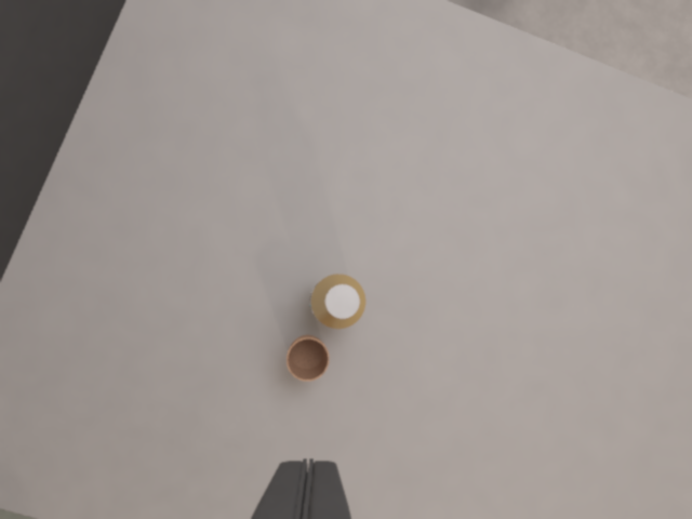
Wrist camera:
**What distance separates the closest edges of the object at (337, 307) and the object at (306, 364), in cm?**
1.7

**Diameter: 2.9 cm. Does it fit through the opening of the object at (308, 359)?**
Yep.

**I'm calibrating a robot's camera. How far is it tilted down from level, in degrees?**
81

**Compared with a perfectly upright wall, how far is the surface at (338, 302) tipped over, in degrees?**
90

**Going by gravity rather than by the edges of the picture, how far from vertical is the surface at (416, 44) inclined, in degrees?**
90

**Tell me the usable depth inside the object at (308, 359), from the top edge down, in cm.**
5.2

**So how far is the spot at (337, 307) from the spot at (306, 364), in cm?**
14.0

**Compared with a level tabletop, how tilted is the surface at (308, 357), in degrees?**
0

